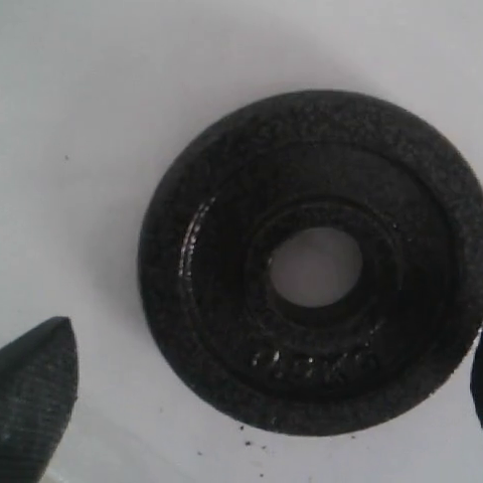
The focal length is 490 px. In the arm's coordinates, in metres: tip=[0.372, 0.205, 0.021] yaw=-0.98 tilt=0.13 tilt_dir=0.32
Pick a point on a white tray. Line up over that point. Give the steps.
White tray: at (63, 102)
Going straight down, the gripper lands at: (280, 344)
Error right in the picture ≈ -0.054 m
Error up in the picture ≈ 0.058 m
Picture right, in the arm's axes = (cos(yaw), sin(yaw)) = (cos(-0.98), sin(-0.98)) = (0.557, -0.830)
Picture up, in the arm's axes = (-sin(yaw), cos(yaw)) = (0.830, 0.557)
Move = error right × picture right + error up × picture up = -0.054 × (0.557, -0.830) + 0.058 × (0.830, 0.557) = (0.018, 0.077) m
Target = tip + move = (0.372, 0.205) + (0.018, 0.077) = (0.390, 0.282) m
Distance to move = √(0.018² + 0.077²) = 0.079 m
Lined up to begin with (within 0.02 m)? 0.079 ≥ 0.02, so no
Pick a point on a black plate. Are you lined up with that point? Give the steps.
Black plate: at (213, 262)
Going straight down, the gripper lands at: (280, 344)
Error right in the picture ≈ -0.017 m
Error up in the picture ≈ 0.022 m
Picture right, in the arm's axes = (cos(yaw), sin(yaw)) = (cos(-0.98), sin(-0.98)) = (0.557, -0.830)
Picture up, in the arm's axes = (-sin(yaw), cos(yaw)) = (0.830, 0.557)
Move = error right × picture right + error up × picture up = -0.017 × (0.557, -0.830) + 0.022 × (0.830, 0.557) = (0.009, 0.026) m
Target = tip + move = (0.372, 0.205) + (0.009, 0.026) = (0.381, 0.231) m
Distance to move = √(0.009² + 0.026²) = 0.028 m
Lined up (within 0.02 m)? 0.028 ≥ 0.02, so no
